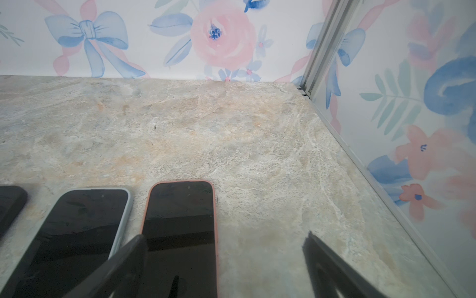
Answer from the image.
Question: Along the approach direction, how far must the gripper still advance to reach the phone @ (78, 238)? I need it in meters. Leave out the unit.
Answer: 0.043

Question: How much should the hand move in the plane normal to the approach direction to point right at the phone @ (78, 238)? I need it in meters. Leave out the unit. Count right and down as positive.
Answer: (-0.135, 0.051)

